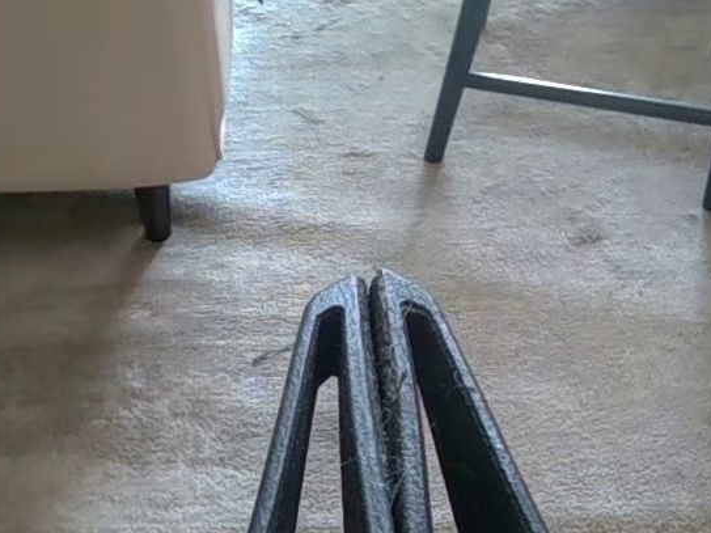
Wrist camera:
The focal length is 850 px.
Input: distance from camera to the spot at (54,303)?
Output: roughly 99.5 centimeters
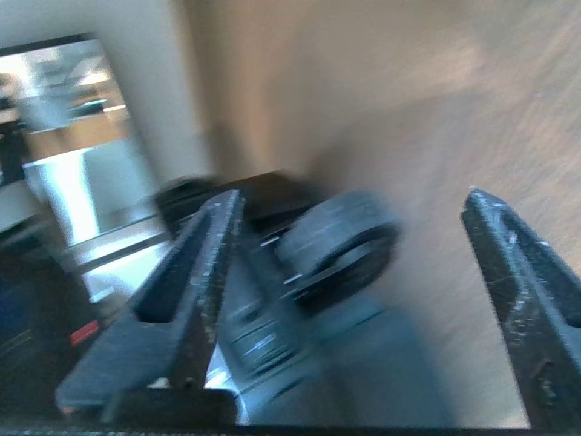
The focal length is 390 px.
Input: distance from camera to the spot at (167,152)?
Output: roughly 101.4 centimeters
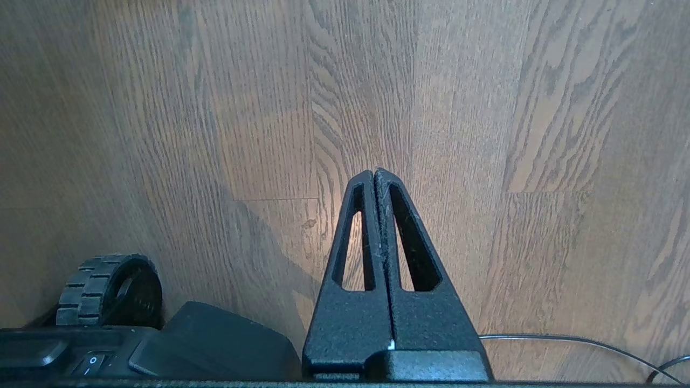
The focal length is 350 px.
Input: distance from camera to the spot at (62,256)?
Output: roughly 52.2 centimeters
